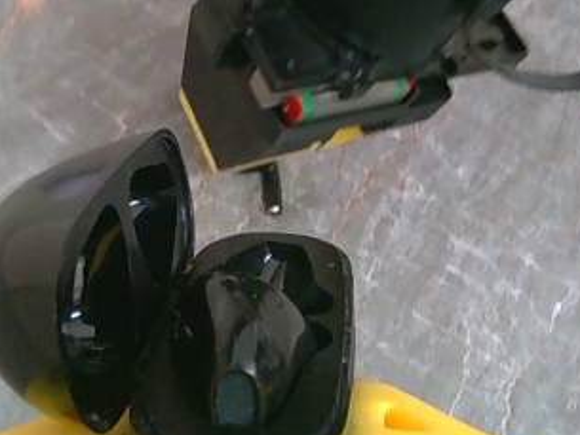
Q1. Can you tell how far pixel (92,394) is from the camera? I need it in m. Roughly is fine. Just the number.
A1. 0.07

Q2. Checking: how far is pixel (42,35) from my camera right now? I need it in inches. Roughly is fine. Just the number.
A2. 12

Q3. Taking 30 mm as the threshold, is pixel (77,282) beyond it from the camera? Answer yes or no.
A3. yes

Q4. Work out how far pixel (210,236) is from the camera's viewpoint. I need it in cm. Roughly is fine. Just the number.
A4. 28

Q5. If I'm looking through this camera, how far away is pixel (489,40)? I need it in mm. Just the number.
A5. 233

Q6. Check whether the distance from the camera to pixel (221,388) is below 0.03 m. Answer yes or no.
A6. no

